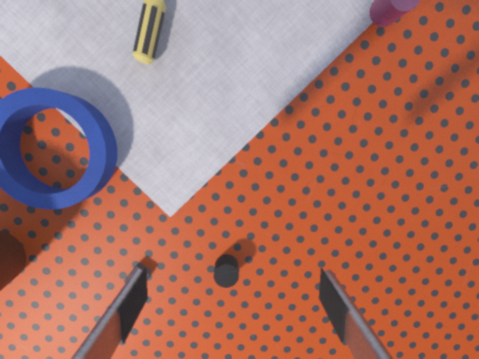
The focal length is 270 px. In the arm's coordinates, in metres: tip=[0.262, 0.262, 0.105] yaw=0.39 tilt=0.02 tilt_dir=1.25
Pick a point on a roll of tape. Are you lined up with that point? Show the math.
Roll of tape: at (14, 163)
Going straight down, the gripper lands at: (232, 220)
Offset right in the image ≈ -0.198 m
Offset up in the image ≈ 0.059 m
Image right, in the arm's axes = (cos(yaw), sin(yaw)) = (cos(0.39), sin(0.39)) = (0.925, 0.380)
Image up, in the arm's axes = (-sin(yaw), cos(yaw)) = (-0.380, 0.925)
Move = offset right * image right + offset up * image up = -0.198 * (0.925, 0.380) + 0.059 * (-0.380, 0.925) = (-0.206, -0.021) m
New position = tip + move = (0.262, 0.262) + (-0.206, -0.021) = (0.056, 0.241) m
Length of the move = sqrt((-0.206)^2 + (-0.021)^2) = 0.207 m
Lined up (within 0.02 m)? 0.207 >= 0.02, so no
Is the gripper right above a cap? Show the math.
Cap: at (226, 271)
Going straight down, the gripper lands at: (232, 220)
Offset right in the image ≈ -0.005 m
Offset up in the image ≈ -0.043 m
Image right, in the arm's axes = (cos(yaw), sin(yaw)) = (cos(0.39), sin(0.39)) = (0.925, 0.380)
Image up, in the arm's axes = (-sin(yaw), cos(yaw)) = (-0.380, 0.925)
Move = offset right * image right + offset up * image up = -0.005 * (0.925, 0.380) + (-0.043) * (-0.380, 0.925) = (0.012, -0.042) m
New position = tip + move = (0.262, 0.262) + (0.012, -0.042) = (0.274, 0.220) m
Length of the move = sqrt(0.012^2 + (-0.042)^2) = 0.044 m
Lined up (within 0.02 m)? 0.044 >= 0.02, so no
